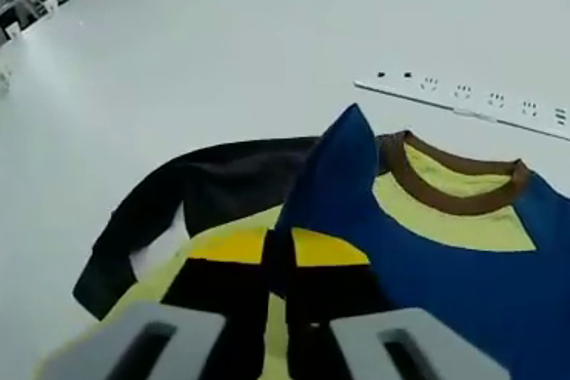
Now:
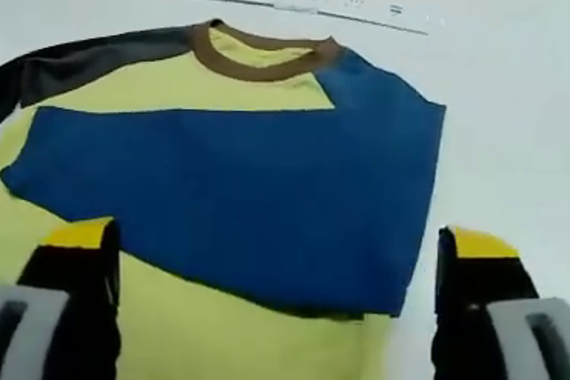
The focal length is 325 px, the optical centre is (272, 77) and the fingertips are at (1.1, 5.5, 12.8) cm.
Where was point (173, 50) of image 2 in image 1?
[368, 168]
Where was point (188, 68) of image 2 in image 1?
[389, 192]
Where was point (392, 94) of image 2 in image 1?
out of view
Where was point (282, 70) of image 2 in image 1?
[485, 201]
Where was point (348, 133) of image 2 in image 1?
[545, 276]
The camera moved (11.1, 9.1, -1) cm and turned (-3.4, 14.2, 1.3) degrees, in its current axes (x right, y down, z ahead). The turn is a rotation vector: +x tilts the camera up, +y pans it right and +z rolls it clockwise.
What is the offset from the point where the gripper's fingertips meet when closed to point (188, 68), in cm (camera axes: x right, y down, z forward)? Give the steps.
In image 1: (389, 192)
Lens distortion: too large to triangulate
Depth ~ 27.6 cm
Right of the camera = (x - centre x) * depth / focal length = (188 - 272) * 27.6 / 325 = -7.1 cm
Down from the camera = (y - centre y) * depth / focal length = (68 - 77) * 27.6 / 325 = -0.8 cm
From the fingertips = (right, down, depth) - fingertips = (-7.1, -0.8, 27.6) - (1.1, 5.5, 12.8) = (-8.2, -6.3, 14.8) cm
Between the fingers? no
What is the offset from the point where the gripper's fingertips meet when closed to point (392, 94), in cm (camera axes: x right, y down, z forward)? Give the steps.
In image 1: out of view, so can't triangulate
Depth ~ 23.0 cm
Right of the camera ~ 8.9 cm
Down from the camera ~ 1.3 cm
From the fingertips = (right, down, depth) - fingertips = (8.9, 1.3, 23.0) - (1.1, 5.5, 12.8) = (7.8, -4.2, 10.2) cm
Between the fingers? no
